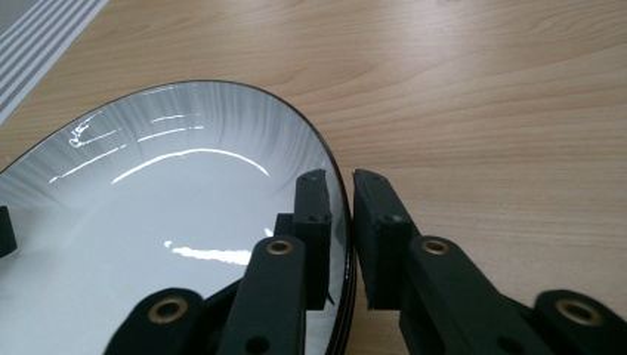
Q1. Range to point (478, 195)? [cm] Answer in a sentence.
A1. Point (478, 195) sits 14.7 cm from the camera.

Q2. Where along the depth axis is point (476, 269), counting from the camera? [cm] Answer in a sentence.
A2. Point (476, 269) sits 6.1 cm from the camera.

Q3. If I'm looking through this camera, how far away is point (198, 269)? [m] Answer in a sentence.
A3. The depth of point (198, 269) is 0.144 m.

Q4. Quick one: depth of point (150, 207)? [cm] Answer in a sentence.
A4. In camera coordinates, point (150, 207) has a depth of 16.8 cm.

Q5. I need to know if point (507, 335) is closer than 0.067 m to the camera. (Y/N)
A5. Y

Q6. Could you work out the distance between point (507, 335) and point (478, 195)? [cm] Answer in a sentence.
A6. The direct distance between point (507, 335) and point (478, 195) works out to 11.2 cm.

